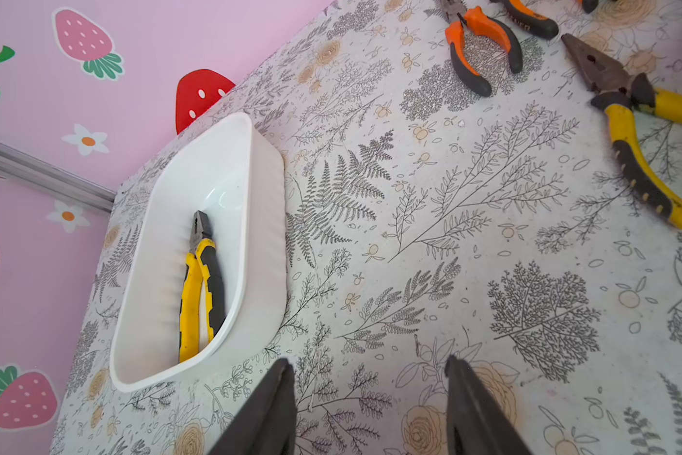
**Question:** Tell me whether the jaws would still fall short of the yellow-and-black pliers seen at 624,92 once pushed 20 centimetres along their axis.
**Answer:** Nope

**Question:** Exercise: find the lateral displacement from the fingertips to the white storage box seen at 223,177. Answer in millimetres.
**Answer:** Left by 196 millimetres

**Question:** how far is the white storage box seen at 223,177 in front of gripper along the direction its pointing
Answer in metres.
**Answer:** 0.309 metres

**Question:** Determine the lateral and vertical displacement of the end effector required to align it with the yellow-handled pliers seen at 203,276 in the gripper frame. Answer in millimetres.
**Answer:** Left by 178 millimetres, down by 139 millimetres

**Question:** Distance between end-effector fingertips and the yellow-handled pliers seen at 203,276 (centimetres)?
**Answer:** 29.8 centimetres

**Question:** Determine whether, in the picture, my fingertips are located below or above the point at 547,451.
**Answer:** Above

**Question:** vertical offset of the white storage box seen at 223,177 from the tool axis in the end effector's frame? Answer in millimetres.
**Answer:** Down by 90 millimetres

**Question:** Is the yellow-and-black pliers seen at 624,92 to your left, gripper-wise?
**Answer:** Nope

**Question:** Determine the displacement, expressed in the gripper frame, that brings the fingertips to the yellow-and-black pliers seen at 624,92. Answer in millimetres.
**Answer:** Right by 160 millimetres, up by 43 millimetres, forward by 152 millimetres

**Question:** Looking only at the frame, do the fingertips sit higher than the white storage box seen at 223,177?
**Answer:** Nope

